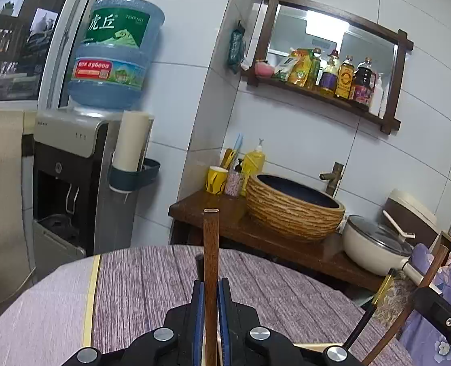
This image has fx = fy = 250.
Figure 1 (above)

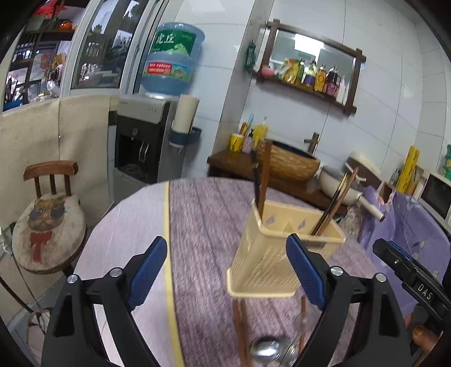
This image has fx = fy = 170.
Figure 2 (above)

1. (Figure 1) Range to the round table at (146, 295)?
0.375 m
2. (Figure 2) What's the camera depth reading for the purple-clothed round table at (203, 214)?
0.430 m
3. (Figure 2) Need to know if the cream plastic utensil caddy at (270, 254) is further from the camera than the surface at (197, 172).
no
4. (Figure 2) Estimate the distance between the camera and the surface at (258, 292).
0.252 m
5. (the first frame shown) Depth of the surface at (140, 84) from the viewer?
0.746 m
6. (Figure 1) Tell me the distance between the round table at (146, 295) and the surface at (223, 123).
0.873 m
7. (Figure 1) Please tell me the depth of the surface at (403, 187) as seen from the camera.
1.001 m
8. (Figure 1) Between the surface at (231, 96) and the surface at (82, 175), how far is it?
0.733 m
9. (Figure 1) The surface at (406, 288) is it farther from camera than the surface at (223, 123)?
no
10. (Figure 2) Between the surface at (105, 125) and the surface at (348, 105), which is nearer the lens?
the surface at (105, 125)
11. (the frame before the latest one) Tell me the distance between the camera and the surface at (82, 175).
0.629 m
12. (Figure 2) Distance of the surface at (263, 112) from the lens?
1.123 m
